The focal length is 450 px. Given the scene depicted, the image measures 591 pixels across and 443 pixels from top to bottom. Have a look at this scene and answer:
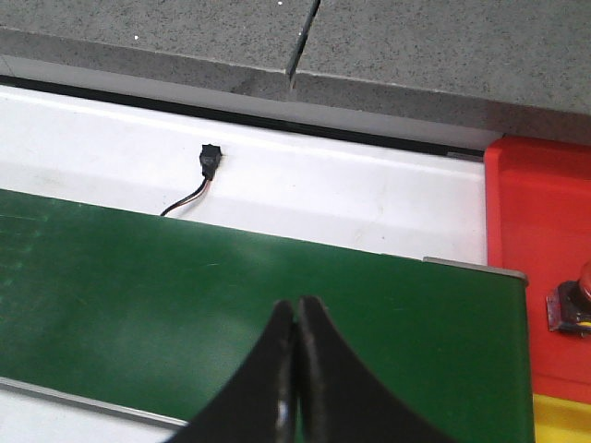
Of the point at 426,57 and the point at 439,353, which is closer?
the point at 439,353

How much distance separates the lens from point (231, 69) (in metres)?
0.46

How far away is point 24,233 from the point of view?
379 millimetres

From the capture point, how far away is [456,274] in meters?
0.35

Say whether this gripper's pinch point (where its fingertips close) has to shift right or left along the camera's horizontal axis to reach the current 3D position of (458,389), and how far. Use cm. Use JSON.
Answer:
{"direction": "right", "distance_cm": 10.8}

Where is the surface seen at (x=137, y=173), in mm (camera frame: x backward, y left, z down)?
(-498, 170, -41)

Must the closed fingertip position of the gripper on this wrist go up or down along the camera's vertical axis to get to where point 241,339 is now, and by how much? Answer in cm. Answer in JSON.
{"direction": "down", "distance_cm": 6.0}

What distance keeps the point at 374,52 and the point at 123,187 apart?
0.976ft

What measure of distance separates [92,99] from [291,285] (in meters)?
0.38

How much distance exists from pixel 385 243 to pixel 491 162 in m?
0.14

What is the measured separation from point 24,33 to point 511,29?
515mm

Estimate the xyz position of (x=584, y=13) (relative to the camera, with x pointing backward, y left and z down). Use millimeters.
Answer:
(-492, -315, -213)

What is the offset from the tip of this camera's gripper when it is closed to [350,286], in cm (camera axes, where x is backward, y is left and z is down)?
(-23.1, -4.1, 2.6)

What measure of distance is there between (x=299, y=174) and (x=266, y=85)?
3.93 inches

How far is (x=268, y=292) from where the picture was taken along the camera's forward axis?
13.65 inches

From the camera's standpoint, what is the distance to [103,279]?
0.35 metres

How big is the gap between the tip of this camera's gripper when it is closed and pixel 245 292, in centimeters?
23.6

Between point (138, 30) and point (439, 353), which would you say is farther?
point (138, 30)

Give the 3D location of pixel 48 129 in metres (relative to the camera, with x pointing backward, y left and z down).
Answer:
(-0.539, 0.286, -0.095)

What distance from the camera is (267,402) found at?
0.07m

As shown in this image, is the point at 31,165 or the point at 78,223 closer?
the point at 78,223

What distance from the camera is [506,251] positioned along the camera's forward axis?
0.43 meters

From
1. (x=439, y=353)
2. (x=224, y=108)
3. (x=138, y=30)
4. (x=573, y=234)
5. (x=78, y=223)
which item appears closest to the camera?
(x=439, y=353)

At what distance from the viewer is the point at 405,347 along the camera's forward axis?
1.059ft

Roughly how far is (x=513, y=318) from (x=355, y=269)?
11.8cm

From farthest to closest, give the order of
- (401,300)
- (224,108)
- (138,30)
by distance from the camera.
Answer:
(224,108)
(138,30)
(401,300)

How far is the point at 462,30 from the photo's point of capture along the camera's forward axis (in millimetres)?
478
